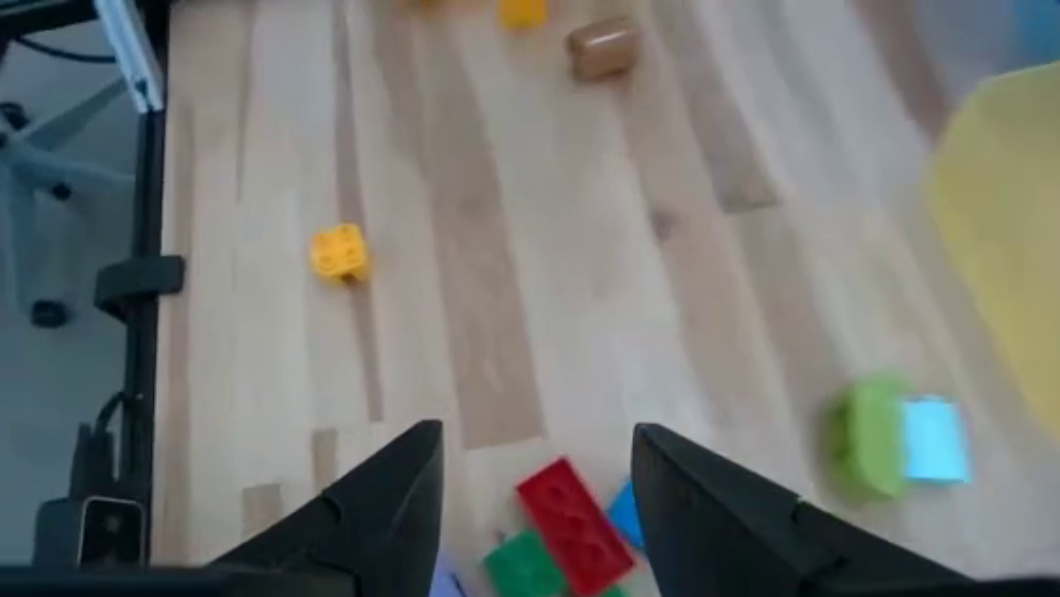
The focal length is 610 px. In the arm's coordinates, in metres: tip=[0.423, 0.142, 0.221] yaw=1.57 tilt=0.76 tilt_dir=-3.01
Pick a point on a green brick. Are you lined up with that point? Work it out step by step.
Green brick: at (522, 567)
Going straight down, the gripper lands at: (559, 538)
Error right in the image ≈ -0.018 m
Error up in the image ≈ -0.013 m
Image right, in the arm's axes = (cos(yaw), sin(yaw)) = (cos(1.57), sin(1.57)) = (0.001, 1.000)
Image up, in the arm's axes = (-sin(yaw), cos(yaw)) = (-1.000, 0.001)
Move = error right * image right + error up * image up = -0.018 * (0.001, 1.000) + (-0.013) * (-1.000, 0.001) = (0.013, -0.018) m
New position = tip + move = (0.423, 0.142) + (0.013, -0.018) = (0.436, 0.124) m
Distance to move = sqrt(0.013^2 + (-0.018)^2) = 0.022 m
Lined up (within 0.02 m)? 0.022 >= 0.02, so no
